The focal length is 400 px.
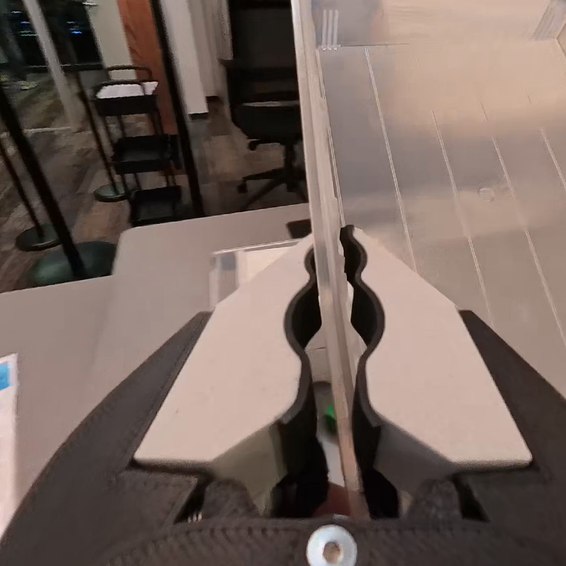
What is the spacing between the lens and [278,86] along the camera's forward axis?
219.6 centimetres

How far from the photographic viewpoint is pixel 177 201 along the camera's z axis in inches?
93.48

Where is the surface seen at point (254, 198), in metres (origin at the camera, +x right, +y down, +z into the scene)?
(-0.127, -0.461, 2.182)

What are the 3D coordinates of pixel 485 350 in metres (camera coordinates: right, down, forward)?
(0.043, 0.014, 0.079)

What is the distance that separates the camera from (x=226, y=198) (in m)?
2.547

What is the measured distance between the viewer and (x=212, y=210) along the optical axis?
2.435m

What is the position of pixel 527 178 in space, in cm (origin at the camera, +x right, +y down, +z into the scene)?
(15.0, -6.4, 22.3)

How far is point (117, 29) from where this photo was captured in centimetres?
395.5

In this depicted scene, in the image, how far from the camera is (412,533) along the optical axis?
0.050 meters

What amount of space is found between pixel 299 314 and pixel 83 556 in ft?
0.193

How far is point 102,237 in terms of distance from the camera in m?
2.242

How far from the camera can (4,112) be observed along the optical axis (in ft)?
5.024

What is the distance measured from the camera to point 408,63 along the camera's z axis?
26.5 cm
